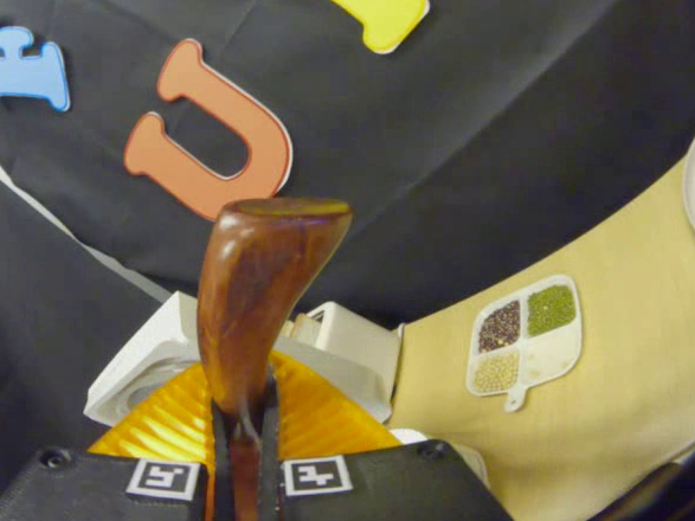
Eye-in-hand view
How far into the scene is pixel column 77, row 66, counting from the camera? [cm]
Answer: 45.4 centimeters
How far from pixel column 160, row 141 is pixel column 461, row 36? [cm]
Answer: 51.1 centimeters
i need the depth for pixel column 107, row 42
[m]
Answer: 0.425 meters
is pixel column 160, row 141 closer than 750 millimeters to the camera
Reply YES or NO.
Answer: YES
